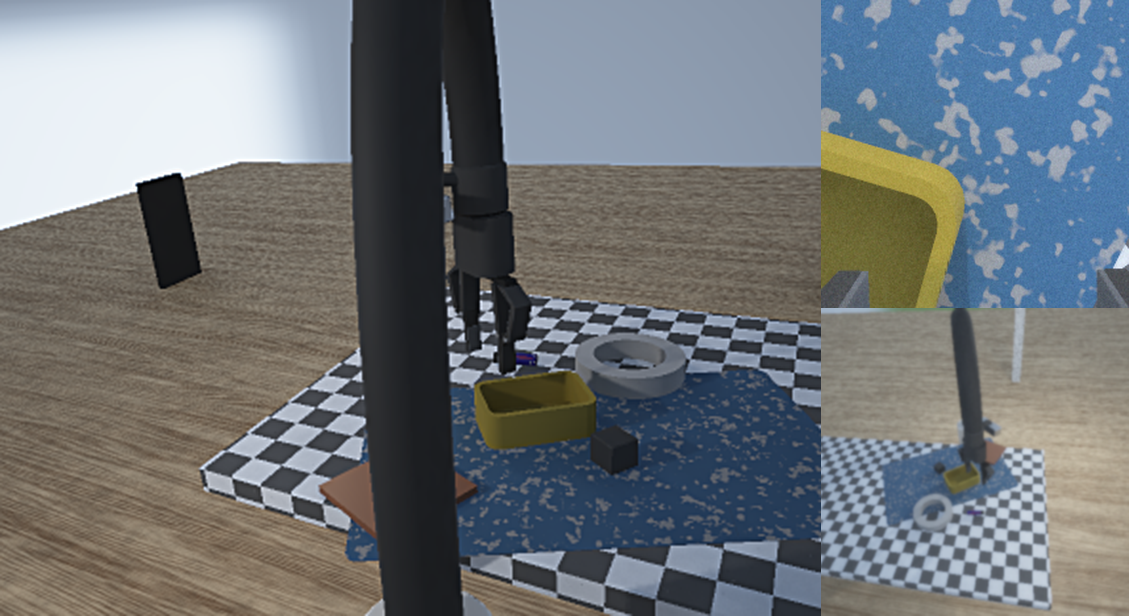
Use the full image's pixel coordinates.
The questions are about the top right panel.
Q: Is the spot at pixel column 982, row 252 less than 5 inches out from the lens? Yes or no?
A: No.
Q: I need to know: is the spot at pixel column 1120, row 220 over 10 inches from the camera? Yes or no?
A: No.
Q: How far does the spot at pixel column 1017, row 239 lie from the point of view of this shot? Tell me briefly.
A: I'd say 8.2 inches.
